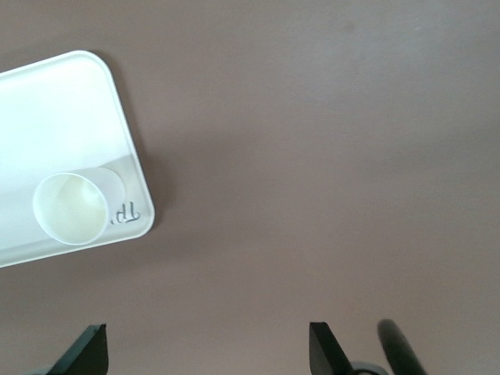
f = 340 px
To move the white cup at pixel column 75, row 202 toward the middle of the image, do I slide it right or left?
right

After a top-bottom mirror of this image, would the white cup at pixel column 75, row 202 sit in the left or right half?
left

